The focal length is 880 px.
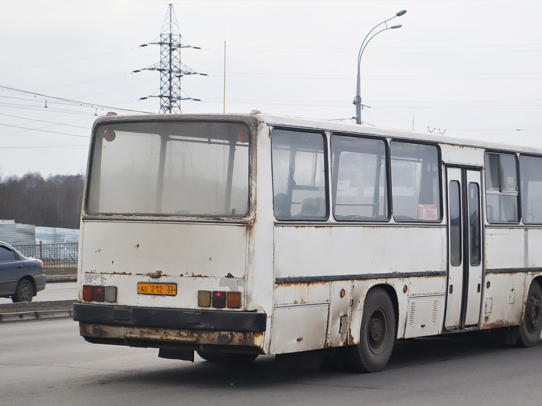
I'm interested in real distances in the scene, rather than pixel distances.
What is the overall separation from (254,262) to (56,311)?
32.8ft

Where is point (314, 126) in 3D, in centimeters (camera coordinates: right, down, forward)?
(50, -88, 1005)

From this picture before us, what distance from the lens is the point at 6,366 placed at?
10824 millimetres

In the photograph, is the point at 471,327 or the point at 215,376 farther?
the point at 471,327

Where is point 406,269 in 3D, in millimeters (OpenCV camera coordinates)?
(1727, 848, 11081)

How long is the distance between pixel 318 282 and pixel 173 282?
162 centimetres

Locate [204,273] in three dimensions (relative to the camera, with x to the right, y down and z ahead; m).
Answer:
(-0.69, 0.73, 9.11)

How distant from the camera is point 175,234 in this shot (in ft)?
30.6

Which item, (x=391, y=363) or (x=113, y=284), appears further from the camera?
(x=391, y=363)

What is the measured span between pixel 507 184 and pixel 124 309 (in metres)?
6.71

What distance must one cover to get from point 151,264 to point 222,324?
3.63ft

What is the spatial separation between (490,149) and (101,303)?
6.47 meters

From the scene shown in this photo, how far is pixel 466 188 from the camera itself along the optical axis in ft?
40.8

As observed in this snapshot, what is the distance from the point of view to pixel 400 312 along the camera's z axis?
10971mm

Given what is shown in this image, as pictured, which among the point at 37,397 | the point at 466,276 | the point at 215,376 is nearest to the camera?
the point at 37,397

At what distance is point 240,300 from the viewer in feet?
29.3

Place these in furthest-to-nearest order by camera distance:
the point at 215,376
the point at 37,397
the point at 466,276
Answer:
1. the point at 466,276
2. the point at 215,376
3. the point at 37,397

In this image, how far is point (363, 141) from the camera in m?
10.8

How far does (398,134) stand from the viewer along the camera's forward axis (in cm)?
1131

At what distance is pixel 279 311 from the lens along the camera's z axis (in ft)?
30.0

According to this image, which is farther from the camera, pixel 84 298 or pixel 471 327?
pixel 471 327

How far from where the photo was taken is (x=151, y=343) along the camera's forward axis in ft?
30.7

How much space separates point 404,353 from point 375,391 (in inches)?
141
